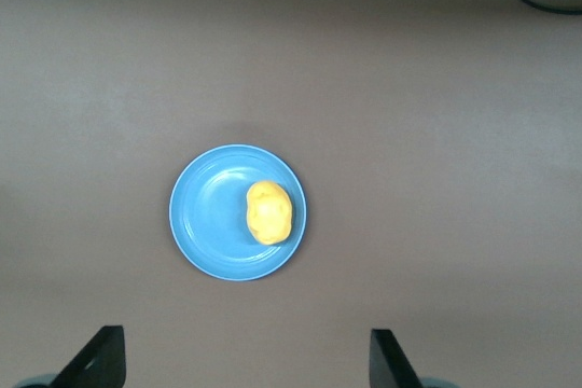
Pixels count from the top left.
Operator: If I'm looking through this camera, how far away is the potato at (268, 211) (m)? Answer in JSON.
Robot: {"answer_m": 0.532}
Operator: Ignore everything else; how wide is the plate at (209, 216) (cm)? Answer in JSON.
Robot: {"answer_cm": 20.4}
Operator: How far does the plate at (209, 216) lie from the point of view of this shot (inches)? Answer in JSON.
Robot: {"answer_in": 24.4}
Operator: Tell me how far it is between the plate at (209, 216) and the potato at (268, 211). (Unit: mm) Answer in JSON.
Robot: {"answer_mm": 126}
